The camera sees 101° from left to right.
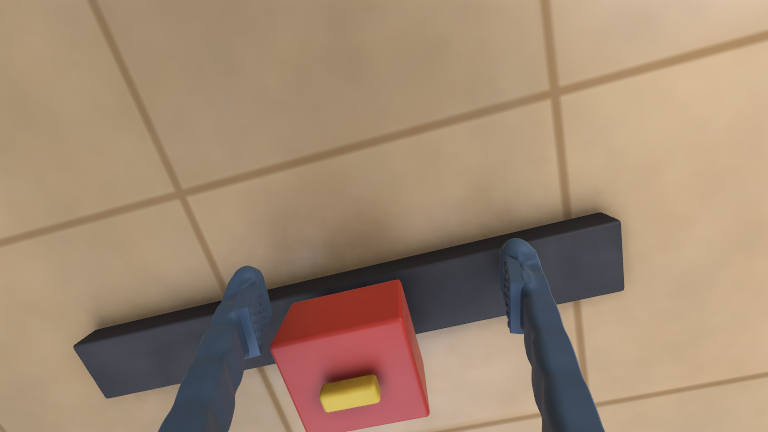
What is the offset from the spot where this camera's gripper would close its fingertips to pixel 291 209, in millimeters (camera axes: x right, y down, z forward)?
(-55, -38, 18)

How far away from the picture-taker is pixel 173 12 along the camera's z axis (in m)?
0.16

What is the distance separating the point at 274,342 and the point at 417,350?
0.228 feet

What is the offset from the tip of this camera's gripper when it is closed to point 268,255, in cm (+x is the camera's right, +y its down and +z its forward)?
(-7.2, -0.9, 2.7)

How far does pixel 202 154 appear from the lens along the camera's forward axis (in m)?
0.18

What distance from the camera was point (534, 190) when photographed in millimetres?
185

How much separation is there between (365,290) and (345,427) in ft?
0.21

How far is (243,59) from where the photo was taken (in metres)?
0.17

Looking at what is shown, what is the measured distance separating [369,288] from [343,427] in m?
0.06

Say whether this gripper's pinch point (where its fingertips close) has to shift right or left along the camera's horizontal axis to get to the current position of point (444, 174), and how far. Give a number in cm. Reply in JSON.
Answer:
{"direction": "right", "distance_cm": 3.6}

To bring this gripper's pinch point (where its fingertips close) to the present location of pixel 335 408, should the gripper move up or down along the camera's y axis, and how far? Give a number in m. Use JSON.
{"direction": "down", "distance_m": 0.047}

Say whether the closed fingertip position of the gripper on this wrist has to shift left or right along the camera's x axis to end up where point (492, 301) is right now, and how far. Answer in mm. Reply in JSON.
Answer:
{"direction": "right", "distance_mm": 65}

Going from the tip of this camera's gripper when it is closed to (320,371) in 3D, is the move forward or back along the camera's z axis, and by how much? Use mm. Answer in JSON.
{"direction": "back", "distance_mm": 34}

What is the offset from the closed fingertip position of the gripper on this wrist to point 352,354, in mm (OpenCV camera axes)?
(-12, 26, -37)

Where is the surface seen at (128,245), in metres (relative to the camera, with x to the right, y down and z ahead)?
(-0.162, 0.019, 0.201)

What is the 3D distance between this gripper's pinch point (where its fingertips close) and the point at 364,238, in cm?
3.2

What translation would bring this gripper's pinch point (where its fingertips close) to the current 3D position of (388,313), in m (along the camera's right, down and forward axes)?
(0.003, 0.008, -0.037)

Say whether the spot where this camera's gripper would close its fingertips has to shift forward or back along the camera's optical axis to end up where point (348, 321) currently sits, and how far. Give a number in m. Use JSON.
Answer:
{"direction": "back", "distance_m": 0.035}

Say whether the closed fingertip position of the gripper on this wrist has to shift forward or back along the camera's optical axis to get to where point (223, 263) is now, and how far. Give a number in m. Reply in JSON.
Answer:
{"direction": "forward", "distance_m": 0.030}

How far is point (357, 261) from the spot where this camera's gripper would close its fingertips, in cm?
3.2
